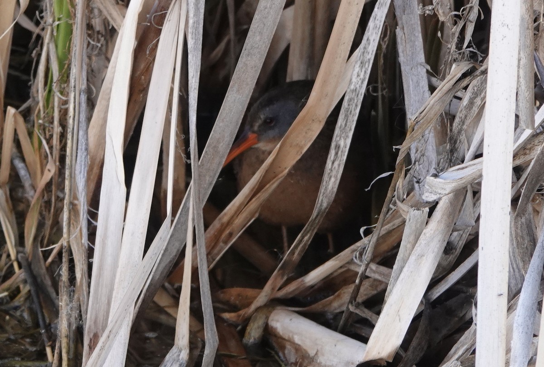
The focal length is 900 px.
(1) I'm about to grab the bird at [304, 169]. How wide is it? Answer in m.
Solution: Approx. 0.091 m.
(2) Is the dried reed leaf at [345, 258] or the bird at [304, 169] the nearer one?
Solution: The dried reed leaf.
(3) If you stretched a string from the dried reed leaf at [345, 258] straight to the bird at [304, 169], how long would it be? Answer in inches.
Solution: Approx. 5.3 in.
